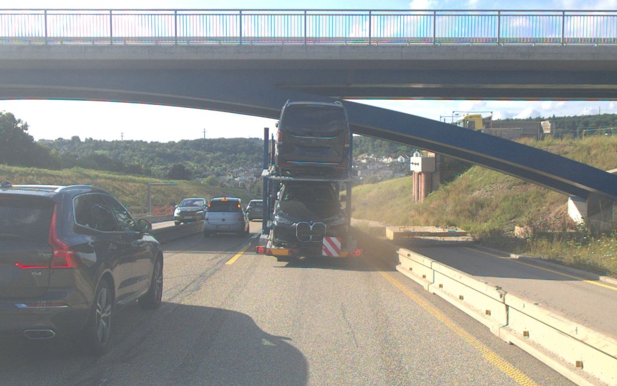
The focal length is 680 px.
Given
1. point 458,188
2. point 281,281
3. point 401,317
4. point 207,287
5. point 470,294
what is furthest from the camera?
point 458,188

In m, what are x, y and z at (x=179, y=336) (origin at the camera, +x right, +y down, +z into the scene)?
(-1.46, 1.55, 7.60)

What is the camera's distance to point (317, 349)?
277 inches

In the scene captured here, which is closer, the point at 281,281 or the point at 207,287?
the point at 207,287

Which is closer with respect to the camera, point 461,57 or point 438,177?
point 461,57

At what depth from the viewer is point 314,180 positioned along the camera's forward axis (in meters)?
16.5

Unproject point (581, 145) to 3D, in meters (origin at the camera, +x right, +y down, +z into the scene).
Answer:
(18.23, -3.05, 45.47)

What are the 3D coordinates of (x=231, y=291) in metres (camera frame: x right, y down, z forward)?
(-1.30, 1.58, 11.42)

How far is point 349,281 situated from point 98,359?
728 centimetres

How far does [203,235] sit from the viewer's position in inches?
1126

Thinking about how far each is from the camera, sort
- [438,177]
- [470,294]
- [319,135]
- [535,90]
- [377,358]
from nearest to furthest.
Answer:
[377,358], [470,294], [319,135], [535,90], [438,177]

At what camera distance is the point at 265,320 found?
342 inches

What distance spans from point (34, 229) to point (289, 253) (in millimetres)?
10579

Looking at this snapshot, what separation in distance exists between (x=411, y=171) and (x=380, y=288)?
53.8 meters

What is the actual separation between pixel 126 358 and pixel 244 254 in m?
12.5

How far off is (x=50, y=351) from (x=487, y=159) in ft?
101

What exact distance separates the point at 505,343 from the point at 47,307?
15.7 feet

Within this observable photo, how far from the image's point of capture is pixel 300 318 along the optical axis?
889 cm

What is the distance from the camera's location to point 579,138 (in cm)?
5046

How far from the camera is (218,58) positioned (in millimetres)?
25818

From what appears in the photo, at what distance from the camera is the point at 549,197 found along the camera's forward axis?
40.4m

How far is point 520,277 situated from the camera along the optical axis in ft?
45.8

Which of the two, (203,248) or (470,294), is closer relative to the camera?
(470,294)
